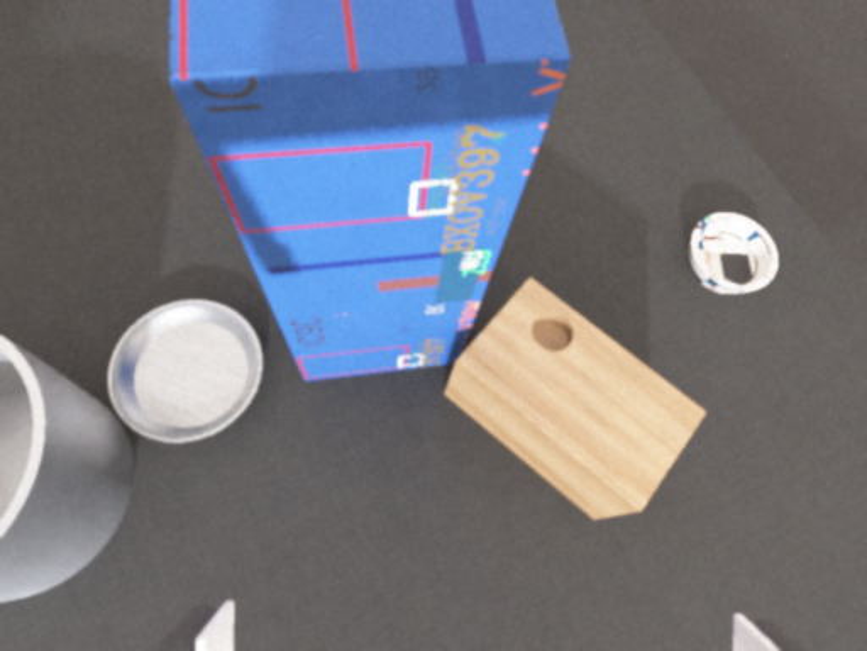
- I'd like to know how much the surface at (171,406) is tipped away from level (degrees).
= 0
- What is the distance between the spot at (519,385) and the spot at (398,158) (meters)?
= 0.144
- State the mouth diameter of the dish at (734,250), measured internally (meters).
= 0.047
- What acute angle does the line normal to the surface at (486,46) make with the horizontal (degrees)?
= 90
